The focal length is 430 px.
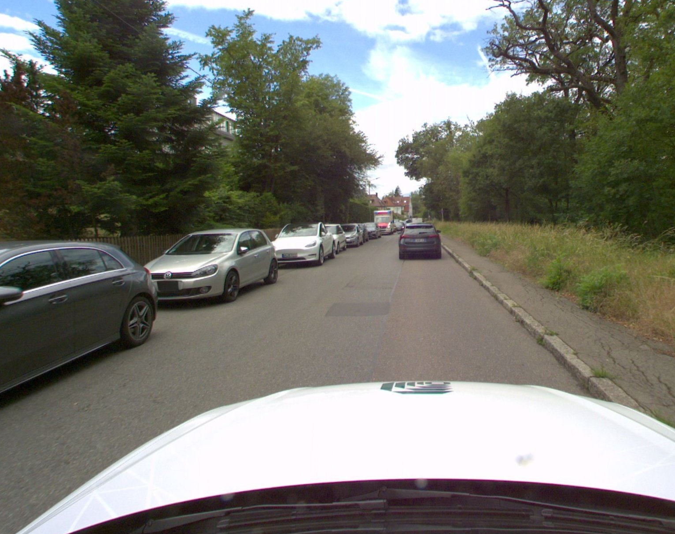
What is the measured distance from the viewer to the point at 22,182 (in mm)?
11065

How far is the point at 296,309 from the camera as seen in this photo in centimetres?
794

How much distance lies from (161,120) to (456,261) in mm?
10257

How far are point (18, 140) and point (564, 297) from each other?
12419mm

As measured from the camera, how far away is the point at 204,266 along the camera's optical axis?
8.64 metres

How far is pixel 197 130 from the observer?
12.7 meters

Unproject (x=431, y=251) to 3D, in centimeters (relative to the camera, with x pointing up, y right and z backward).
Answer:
(57, 359, -1583)

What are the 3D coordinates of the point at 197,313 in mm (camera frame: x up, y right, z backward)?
(-767, -2375, -8211)

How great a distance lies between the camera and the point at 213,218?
19926 millimetres

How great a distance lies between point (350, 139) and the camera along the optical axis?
28497mm

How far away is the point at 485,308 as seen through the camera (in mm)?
7045

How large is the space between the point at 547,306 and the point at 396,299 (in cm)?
288

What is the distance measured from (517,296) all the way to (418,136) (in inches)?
2775

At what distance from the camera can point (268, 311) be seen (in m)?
7.84

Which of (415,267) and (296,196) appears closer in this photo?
(415,267)

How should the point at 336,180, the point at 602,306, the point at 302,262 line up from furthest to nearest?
the point at 336,180 > the point at 302,262 > the point at 602,306

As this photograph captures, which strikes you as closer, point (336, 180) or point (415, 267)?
point (415, 267)

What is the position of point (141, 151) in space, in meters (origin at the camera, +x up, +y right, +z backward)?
(3.37, -5.61, -13.36)

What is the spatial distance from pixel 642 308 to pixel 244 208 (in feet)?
64.4

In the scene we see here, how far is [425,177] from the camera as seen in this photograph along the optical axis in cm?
6536

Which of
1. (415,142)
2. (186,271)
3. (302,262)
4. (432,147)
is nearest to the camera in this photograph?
(186,271)

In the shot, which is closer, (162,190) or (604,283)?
(604,283)

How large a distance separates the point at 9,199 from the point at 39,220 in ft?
4.05
